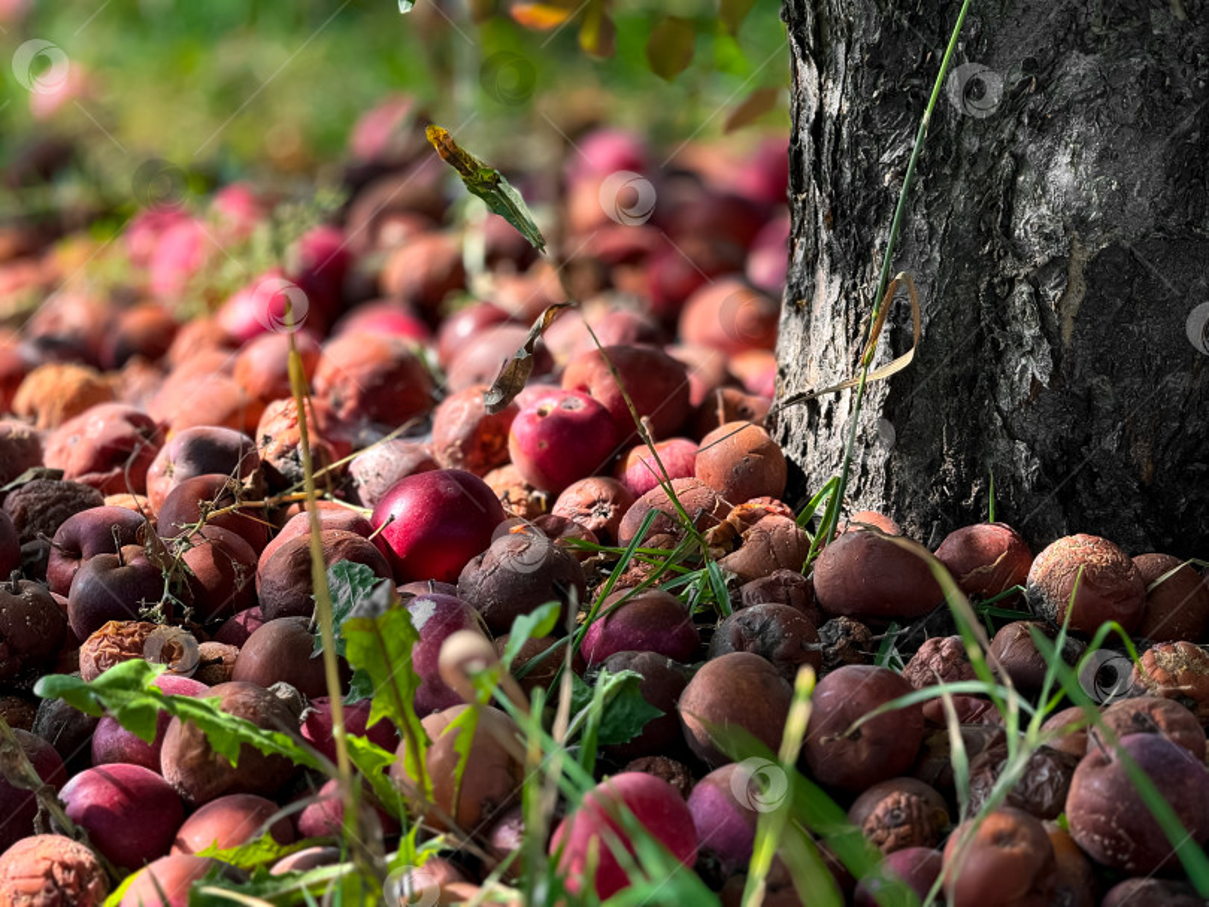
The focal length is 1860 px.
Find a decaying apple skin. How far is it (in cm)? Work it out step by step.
Pixel: (1094, 584)
Edges: (1029, 572), (1145, 597)
Span in pixels = √((1145 - 1029)² + (597 - 572)²) = 119 px
Actual span ≈ 5.1 cm
Distance from the camera = focal length × actual span / span in pixels = 1860 × 5.1 / 119 = 79.7 cm
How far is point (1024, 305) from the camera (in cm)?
84.0
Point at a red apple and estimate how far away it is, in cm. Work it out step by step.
Pixel: (436, 524)
Edges: (390, 548), (493, 493)
Span in pixels = √((493 - 390)² + (548 - 493)²) = 117 px
Actual span ≈ 5.6 cm
Distance from the camera = focal length × actual span / span in pixels = 1860 × 5.6 / 117 = 89.0 cm
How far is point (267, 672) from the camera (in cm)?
78.2
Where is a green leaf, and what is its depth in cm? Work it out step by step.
Pixel: (151, 700)
Edges: (41, 679), (321, 760)
Span in pixels = √((321 - 41)² + (760 - 679)²) = 291 px
Actual span ≈ 11.2 cm
Distance from the camera = focal length × actual span / span in pixels = 1860 × 11.2 / 291 = 71.6 cm
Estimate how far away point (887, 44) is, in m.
0.846
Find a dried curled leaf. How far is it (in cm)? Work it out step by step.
Pixel: (873, 346)
Edges: (769, 413), (918, 300)
Span in pixels = √((918 - 769)² + (413 - 300)²) = 187 px
Actual span ≈ 8.3 cm
Distance from the camera = focal length × actual span / span in pixels = 1860 × 8.3 / 187 = 82.6 cm
